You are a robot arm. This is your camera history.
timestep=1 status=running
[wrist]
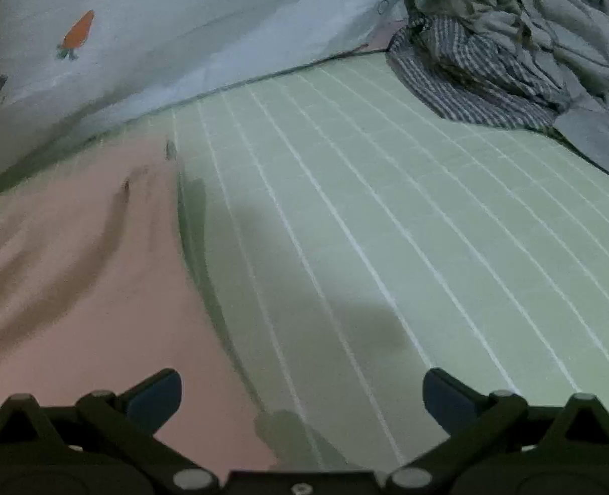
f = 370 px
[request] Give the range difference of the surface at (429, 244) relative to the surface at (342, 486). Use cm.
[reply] 21.3 centimetres farther.
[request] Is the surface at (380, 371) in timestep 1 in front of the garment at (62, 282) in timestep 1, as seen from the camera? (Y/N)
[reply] Y.
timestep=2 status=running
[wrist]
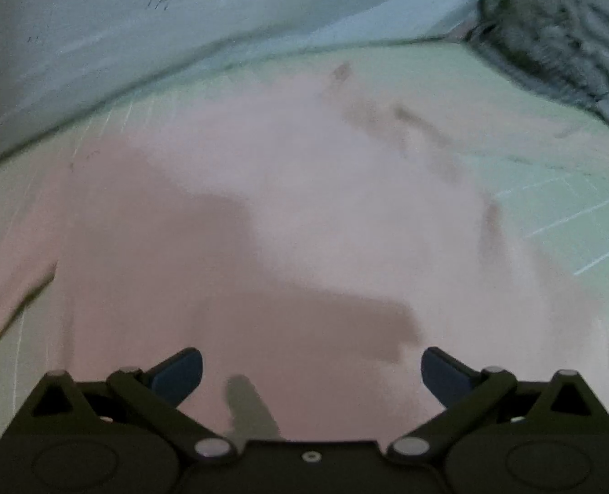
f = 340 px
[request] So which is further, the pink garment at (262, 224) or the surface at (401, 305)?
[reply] The pink garment at (262, 224) is further.
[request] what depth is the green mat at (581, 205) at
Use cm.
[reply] 24.0 centimetres from the camera.
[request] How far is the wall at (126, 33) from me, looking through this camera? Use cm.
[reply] Maybe 37.5 centimetres.
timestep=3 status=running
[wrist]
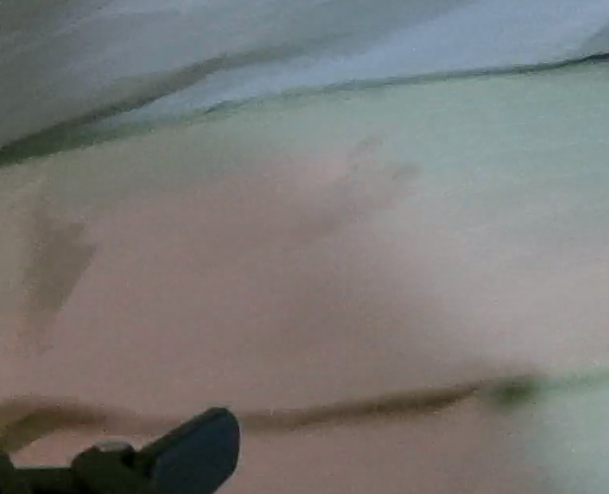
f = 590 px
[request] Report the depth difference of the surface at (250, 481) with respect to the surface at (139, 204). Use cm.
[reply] My estimate is -21.2 centimetres.
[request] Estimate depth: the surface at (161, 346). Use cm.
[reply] Roughly 31.3 centimetres.
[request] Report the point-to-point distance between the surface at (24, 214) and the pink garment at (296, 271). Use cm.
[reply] About 27.6 centimetres.
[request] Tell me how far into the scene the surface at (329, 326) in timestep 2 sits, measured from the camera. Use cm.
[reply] That's 18.4 centimetres.
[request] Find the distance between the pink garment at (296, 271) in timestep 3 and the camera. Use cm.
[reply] I'd say 35.0 centimetres.
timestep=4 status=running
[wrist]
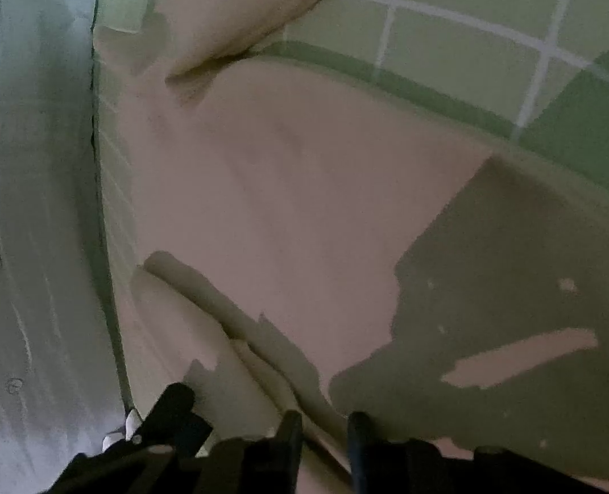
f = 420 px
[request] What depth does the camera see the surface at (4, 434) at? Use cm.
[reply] 46.3 centimetres or so.
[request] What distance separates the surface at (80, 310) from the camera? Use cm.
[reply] Maybe 50.4 centimetres.
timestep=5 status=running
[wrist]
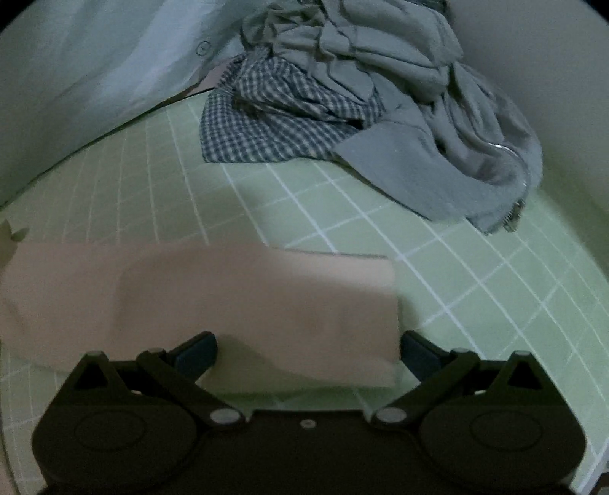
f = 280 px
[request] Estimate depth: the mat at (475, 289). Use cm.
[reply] I'd say 17.2 centimetres.
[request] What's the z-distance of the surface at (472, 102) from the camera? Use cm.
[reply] Somewhere near 25.7 centimetres.
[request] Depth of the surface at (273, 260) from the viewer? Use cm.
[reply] Around 18.8 centimetres.
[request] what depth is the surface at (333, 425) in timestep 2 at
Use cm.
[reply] Maybe 14.9 centimetres.
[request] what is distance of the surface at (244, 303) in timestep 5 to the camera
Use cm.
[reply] I'd say 16.9 centimetres.
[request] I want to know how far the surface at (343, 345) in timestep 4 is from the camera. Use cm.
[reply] About 13.8 centimetres.
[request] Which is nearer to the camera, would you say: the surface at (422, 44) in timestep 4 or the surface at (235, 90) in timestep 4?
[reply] Closer: the surface at (422, 44) in timestep 4
